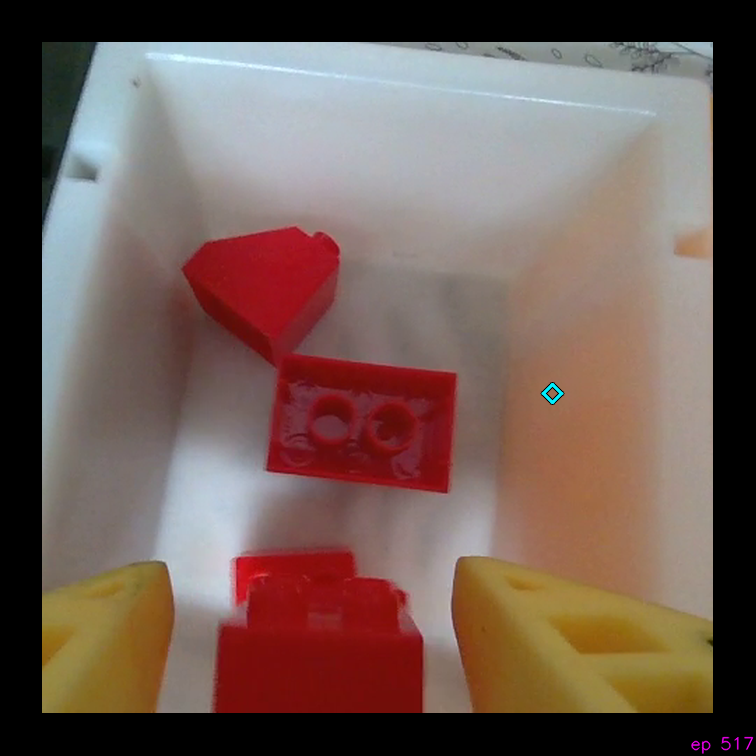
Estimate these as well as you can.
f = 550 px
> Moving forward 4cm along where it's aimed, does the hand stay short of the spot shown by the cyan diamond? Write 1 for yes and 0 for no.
1
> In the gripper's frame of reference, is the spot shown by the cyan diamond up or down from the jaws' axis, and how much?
up 1.0cm
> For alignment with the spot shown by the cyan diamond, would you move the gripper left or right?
right
